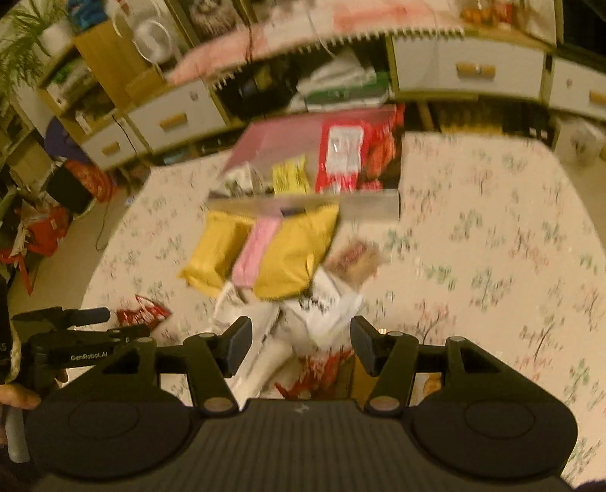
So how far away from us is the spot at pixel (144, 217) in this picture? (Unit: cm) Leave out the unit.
46.6
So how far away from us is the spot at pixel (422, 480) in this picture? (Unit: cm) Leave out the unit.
3.3
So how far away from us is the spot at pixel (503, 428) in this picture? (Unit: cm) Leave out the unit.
3.9
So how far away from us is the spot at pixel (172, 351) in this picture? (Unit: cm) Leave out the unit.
8.2
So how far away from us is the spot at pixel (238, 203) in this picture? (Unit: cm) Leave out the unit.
34.1
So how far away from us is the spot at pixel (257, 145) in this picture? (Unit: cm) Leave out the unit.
47.4
